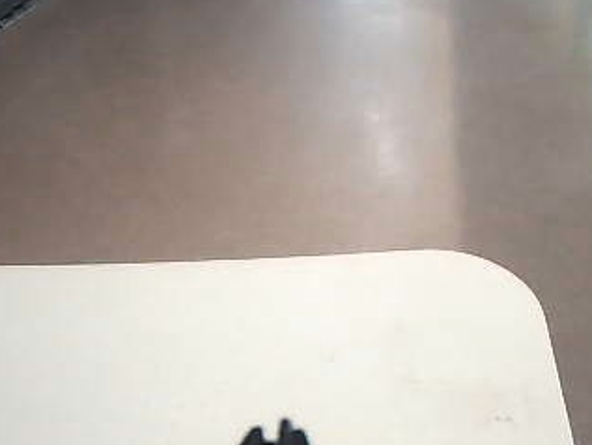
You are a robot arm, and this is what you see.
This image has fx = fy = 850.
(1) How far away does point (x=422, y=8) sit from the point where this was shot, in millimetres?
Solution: 3085 mm
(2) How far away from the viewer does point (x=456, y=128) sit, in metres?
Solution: 2.253 m
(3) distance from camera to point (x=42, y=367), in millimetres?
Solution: 363 mm
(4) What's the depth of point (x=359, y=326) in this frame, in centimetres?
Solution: 37.4 cm
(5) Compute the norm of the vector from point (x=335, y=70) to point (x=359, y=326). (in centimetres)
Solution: 231.2 cm
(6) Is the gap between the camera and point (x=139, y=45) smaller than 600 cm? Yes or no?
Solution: Yes
